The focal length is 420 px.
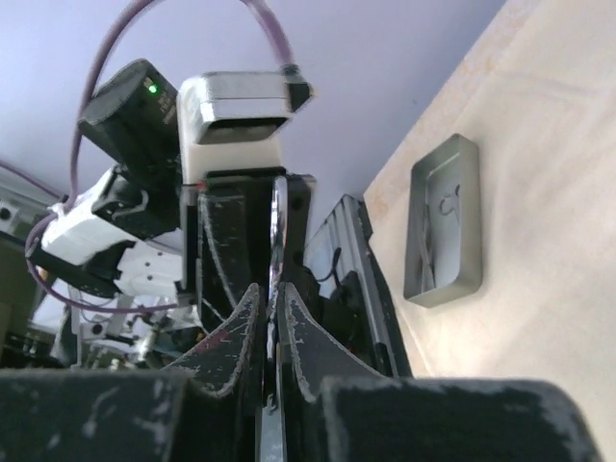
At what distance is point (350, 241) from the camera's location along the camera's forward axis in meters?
0.72

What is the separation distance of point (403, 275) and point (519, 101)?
230 mm

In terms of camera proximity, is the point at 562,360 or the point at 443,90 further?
the point at 443,90

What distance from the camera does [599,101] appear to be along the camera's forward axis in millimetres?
375

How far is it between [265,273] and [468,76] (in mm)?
485

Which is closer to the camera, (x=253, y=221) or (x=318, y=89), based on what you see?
(x=253, y=221)

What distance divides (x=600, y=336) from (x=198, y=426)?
34.4 centimetres

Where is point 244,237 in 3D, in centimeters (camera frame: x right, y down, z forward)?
(-3.5, 0.3, 22.6)

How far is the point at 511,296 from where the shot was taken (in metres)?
0.38

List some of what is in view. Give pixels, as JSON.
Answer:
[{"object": "tweezers", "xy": [277, 221]}]

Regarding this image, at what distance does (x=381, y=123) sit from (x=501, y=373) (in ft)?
1.60

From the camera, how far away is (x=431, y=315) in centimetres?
46.1

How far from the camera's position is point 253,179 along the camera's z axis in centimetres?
23.3

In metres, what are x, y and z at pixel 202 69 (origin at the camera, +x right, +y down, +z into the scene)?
(-0.171, -0.260, 0.662)

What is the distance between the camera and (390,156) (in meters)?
0.77

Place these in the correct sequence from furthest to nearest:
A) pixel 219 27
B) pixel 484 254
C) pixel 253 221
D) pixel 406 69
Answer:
1. pixel 406 69
2. pixel 219 27
3. pixel 484 254
4. pixel 253 221

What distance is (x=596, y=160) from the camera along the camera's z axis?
35.5 cm

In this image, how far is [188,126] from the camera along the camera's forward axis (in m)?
0.22
